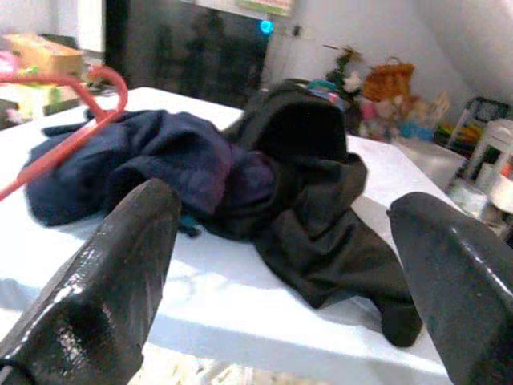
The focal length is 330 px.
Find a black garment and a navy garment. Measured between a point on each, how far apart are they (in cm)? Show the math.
Black garment: pixel (316, 244), depth ≈ 29.7 cm
Navy garment: pixel (179, 148), depth ≈ 31.0 cm
Offset in the image plane ≈ 15.6 cm
Depth offset = 31.0 − 29.7 = 1.3 cm
Distance = √(offset in the image plane² + depth offset²) = √(15.6² + 1.3²) = 15.7 cm
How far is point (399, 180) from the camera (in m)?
0.65
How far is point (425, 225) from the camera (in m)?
0.08
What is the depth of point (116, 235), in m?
0.07
